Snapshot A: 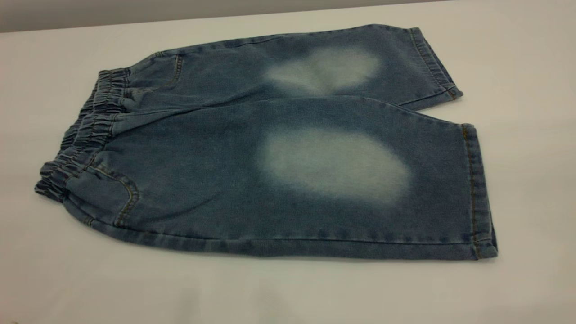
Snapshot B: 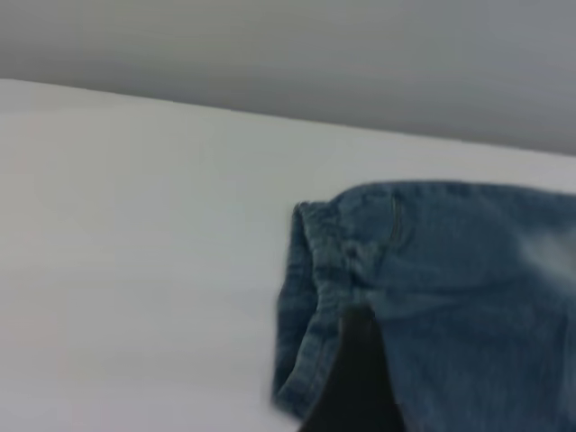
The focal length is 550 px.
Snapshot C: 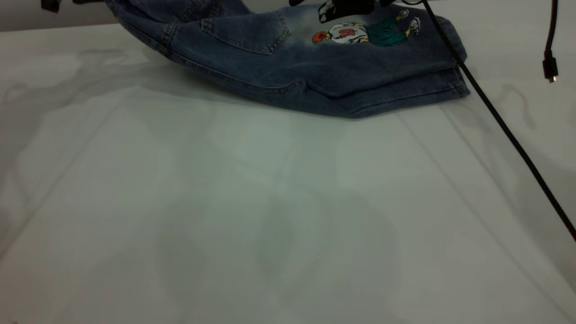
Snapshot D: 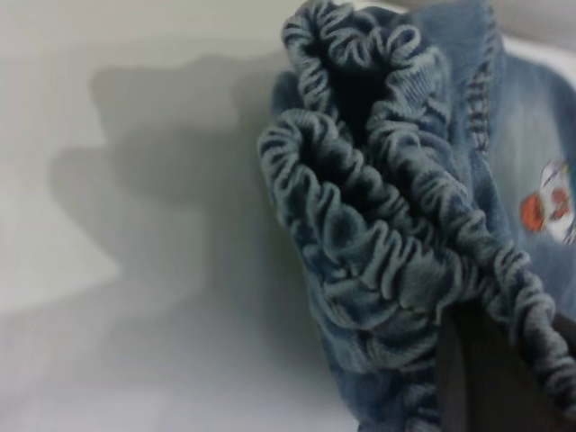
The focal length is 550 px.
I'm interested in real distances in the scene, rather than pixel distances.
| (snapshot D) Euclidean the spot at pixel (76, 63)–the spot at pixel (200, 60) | 51 mm |
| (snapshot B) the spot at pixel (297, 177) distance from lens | 653 mm |
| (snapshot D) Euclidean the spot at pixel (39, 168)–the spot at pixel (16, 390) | 66 mm |
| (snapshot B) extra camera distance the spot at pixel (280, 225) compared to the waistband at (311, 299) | 81 mm |
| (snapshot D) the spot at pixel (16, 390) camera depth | 161 mm |
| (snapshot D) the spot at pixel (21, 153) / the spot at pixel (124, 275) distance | 50 mm |
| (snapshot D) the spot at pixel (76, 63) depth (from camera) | 184 mm |
